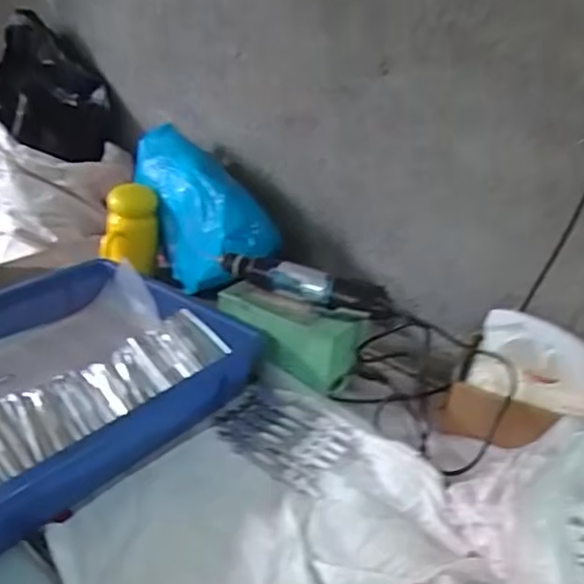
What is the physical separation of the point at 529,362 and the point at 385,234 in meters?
0.28

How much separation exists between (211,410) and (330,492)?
0.533 ft

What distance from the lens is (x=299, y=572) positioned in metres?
0.47

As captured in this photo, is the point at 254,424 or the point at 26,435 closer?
the point at 26,435

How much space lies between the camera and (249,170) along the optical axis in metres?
0.94

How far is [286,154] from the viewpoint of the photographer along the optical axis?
2.915 ft

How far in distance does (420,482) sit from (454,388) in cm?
11.4

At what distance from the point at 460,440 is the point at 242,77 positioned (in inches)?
22.74

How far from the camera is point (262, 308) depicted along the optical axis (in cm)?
67.3

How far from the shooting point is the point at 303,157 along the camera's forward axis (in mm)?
870

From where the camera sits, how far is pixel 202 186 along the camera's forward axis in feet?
2.73

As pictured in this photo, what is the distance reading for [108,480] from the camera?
21.46 inches

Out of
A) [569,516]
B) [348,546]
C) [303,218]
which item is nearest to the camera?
[569,516]

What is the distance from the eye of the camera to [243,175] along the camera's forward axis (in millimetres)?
945

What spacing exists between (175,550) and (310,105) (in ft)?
1.87

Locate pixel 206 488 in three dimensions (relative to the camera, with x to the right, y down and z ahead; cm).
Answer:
(-7.9, 18.2, 56.8)

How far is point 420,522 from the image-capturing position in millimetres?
539

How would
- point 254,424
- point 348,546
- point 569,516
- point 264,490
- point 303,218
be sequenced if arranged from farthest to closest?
point 303,218, point 254,424, point 264,490, point 348,546, point 569,516

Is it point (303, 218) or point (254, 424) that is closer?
point (254, 424)

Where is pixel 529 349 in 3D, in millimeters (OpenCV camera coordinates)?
(238, 58, 614)

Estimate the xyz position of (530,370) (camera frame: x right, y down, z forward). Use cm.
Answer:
(24.0, 7.8, 61.6)

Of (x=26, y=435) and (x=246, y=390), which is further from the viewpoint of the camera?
(x=246, y=390)

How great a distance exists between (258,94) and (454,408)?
0.51 m
